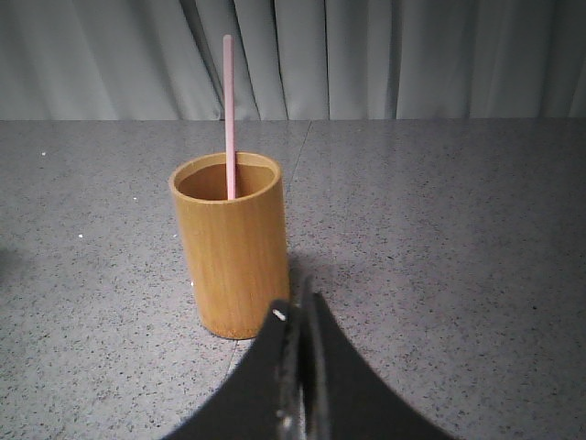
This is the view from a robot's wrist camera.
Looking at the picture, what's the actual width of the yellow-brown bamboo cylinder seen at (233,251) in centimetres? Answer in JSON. {"value_cm": 7.6}
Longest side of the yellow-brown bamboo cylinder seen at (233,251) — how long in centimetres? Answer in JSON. {"value_cm": 14.8}
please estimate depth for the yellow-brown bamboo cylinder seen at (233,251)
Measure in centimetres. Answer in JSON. {"value_cm": 31.4}
